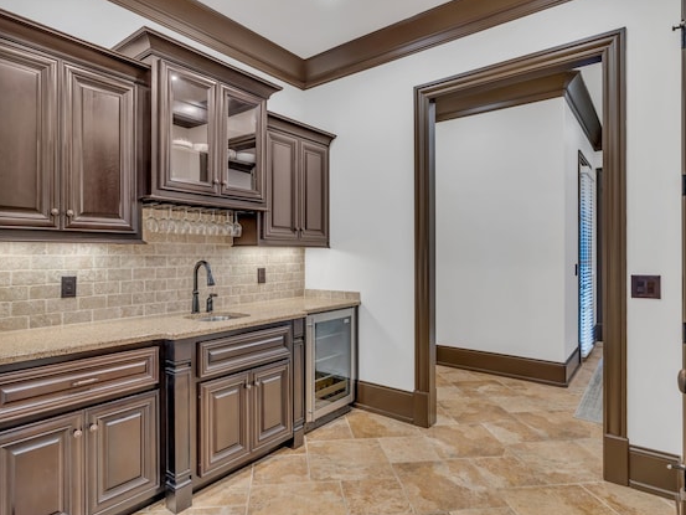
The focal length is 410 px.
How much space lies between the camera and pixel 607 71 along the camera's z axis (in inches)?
97.4

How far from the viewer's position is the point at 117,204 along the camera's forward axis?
7.30 ft

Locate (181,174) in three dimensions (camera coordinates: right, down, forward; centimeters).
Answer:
(-97, -50, 245)

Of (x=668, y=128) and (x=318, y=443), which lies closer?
(x=668, y=128)

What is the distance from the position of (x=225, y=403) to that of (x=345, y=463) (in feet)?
2.92

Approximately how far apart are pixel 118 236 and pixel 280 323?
44.2 inches

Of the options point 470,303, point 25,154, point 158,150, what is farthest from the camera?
point 470,303

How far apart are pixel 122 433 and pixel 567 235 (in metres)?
4.21

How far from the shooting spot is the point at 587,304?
535 centimetres

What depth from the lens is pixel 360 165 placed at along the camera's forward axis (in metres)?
3.57

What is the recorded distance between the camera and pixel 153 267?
268 cm

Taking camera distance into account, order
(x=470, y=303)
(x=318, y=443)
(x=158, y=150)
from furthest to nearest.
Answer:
(x=470, y=303)
(x=318, y=443)
(x=158, y=150)

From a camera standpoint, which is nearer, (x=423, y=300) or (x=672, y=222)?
(x=672, y=222)

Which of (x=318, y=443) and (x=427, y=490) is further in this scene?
(x=318, y=443)

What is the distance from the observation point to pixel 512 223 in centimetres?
448

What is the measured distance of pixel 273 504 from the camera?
86.8 inches

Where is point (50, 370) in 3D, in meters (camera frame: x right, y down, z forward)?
(-1.26, 0.48, 1.74)

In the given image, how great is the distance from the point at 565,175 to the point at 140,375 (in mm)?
4132

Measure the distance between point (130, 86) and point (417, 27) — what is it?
2140 millimetres

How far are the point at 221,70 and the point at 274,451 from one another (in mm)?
2530

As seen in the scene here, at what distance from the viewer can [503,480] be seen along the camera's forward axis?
248 centimetres

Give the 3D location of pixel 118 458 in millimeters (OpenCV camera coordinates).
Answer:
(-1085, 970, 1971)

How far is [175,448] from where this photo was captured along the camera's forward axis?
83.7 inches
